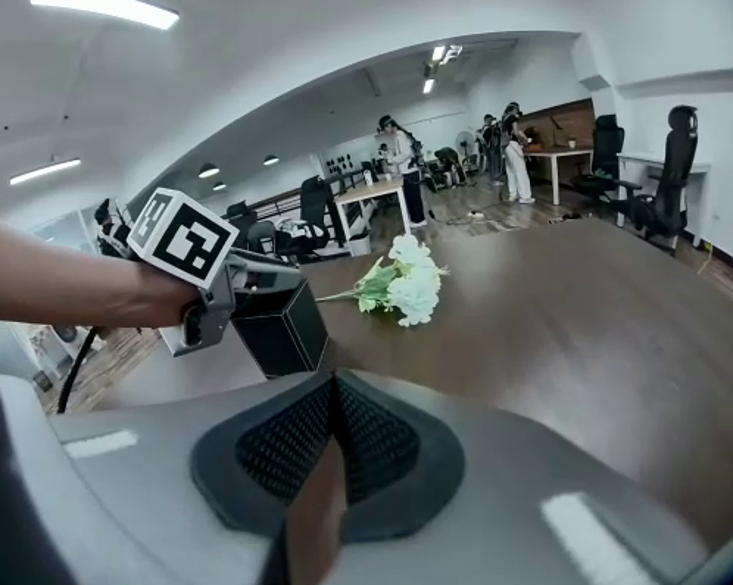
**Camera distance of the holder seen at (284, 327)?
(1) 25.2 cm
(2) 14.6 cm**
(1) 25.2 cm

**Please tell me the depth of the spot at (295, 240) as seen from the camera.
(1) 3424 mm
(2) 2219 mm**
(2) 2219 mm

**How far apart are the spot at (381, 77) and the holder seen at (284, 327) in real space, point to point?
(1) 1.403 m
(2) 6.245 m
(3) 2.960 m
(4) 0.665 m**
(2) 6.245 m

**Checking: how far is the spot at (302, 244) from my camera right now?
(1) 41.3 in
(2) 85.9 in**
(2) 85.9 in

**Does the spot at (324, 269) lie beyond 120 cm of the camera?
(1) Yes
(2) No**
(2) No

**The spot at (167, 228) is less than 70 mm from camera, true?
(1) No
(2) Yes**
(1) No

